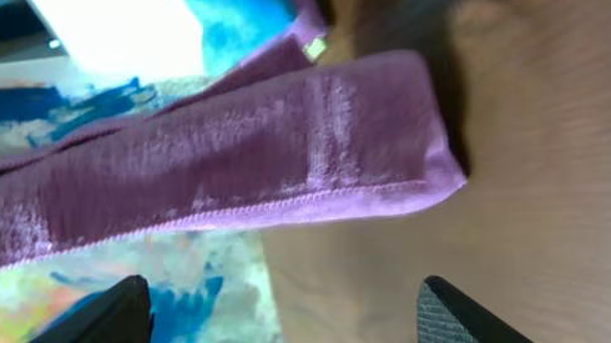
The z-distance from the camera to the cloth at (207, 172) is 17.9 centimetres.
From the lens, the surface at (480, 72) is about 20.8 centimetres away.
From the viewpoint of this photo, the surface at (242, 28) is 35.2 centimetres away.
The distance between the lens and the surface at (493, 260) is 23.0 centimetres.
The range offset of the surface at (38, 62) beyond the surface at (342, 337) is 50.8 centimetres.
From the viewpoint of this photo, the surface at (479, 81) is 21.1 centimetres away.
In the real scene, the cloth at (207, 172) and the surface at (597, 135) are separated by 15.7 centimetres, point to point.
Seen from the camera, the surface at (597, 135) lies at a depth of 16.0 centimetres.
